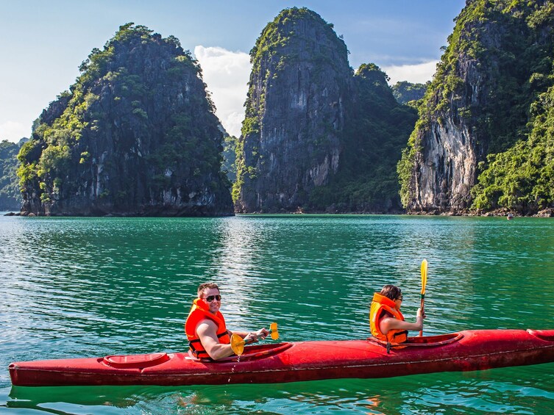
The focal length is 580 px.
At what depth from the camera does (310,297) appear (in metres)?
16.7

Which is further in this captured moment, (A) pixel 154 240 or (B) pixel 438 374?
(A) pixel 154 240

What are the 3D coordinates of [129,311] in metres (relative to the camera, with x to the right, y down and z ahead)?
(-3.74, 2.64, 14.86)

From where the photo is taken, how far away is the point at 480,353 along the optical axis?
9.26m

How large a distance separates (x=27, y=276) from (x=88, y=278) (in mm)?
2615

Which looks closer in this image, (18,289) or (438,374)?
(438,374)

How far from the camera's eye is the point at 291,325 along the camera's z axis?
1308 centimetres

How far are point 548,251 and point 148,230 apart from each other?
3573 cm

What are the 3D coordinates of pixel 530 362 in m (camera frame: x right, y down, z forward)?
(4.25, 2.60, 9.46)

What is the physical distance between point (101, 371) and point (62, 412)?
85 centimetres

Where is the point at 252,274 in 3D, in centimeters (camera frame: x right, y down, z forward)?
(-91, 254, 2188)

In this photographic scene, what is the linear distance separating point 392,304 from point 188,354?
3.30 meters

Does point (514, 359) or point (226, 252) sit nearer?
point (514, 359)

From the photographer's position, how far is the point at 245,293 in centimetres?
1757

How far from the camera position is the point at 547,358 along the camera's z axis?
31.2 ft

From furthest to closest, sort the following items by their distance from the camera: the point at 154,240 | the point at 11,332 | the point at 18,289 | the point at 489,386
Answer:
the point at 154,240, the point at 18,289, the point at 11,332, the point at 489,386

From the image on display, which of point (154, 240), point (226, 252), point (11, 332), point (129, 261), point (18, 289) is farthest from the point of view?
point (154, 240)

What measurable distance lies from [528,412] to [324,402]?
2769 mm

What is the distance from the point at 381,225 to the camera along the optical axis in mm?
62832

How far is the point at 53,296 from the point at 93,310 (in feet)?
9.49

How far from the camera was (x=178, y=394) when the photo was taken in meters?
8.62

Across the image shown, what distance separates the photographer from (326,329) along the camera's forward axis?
1260cm

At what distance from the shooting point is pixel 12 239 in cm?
4269
